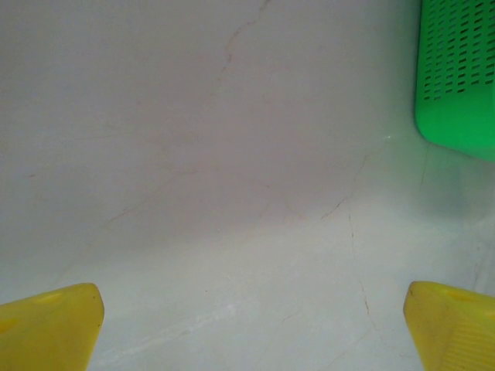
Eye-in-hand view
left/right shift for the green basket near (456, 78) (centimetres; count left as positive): -20
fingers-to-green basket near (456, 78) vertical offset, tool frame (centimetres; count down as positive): -4
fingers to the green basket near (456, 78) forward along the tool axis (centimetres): 24
